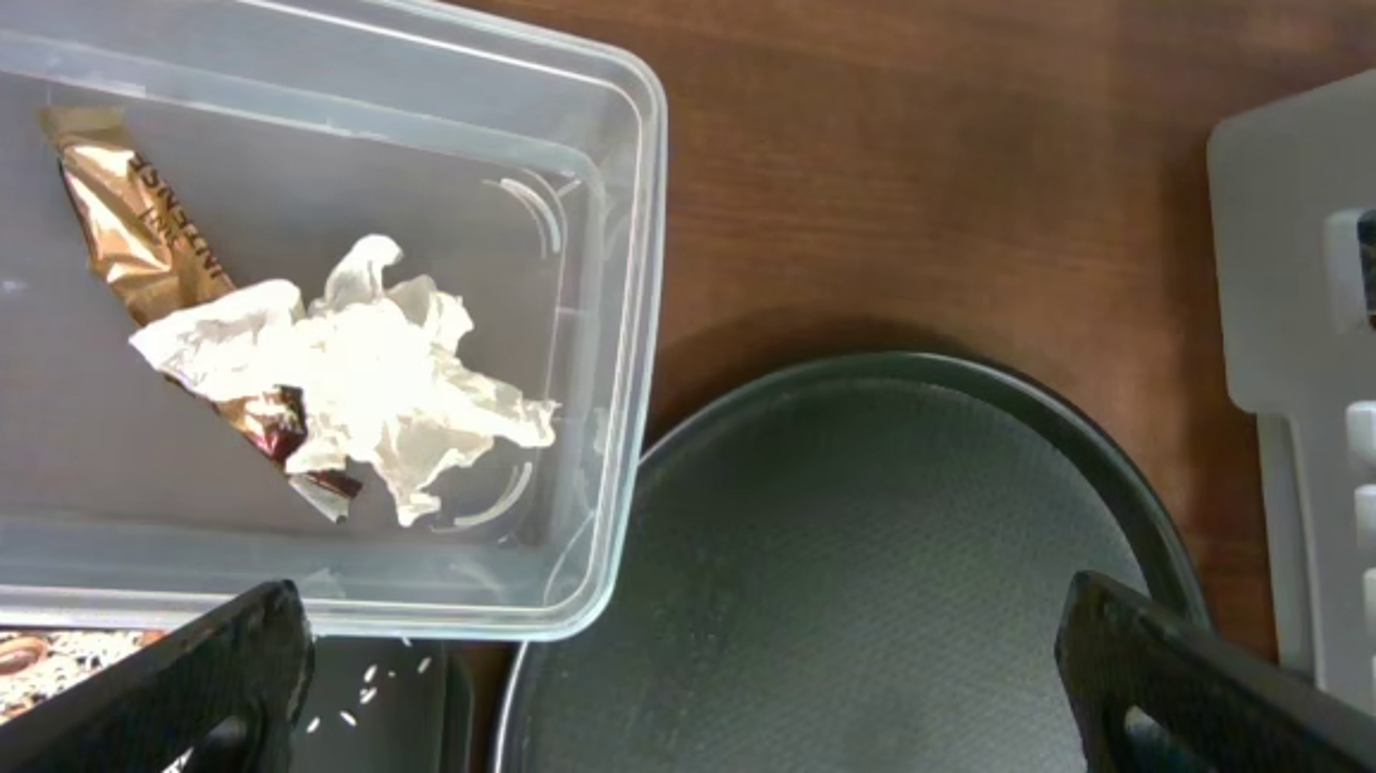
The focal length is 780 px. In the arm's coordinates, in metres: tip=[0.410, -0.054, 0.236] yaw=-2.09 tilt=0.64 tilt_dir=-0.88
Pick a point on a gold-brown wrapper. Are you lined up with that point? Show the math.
Gold-brown wrapper: at (156, 263)
Where the gripper would land if it went straight down: (538, 499)
Gap right in the image ≈ -0.143 m
Gap up in the image ≈ 0.085 m
Image right, in the arm's axes = (cos(yaw), sin(yaw)) = (cos(-2.09), sin(-2.09)) = (-0.496, -0.868)
Image up, in the arm's axes = (-sin(yaw), cos(yaw)) = (0.868, -0.496)
Move = gap right × image right + gap up × image up = -0.143 × (-0.496, -0.868) + 0.085 × (0.868, -0.496) = (0.145, 0.082) m
Goal = tip + move = (0.410, -0.054) + (0.145, 0.082) = (0.555, 0.028) m
Distance to move = √(0.145² + 0.082²) = 0.167 m
Lined up (within 0.02 m)? 0.167 ≥ 0.02, so no
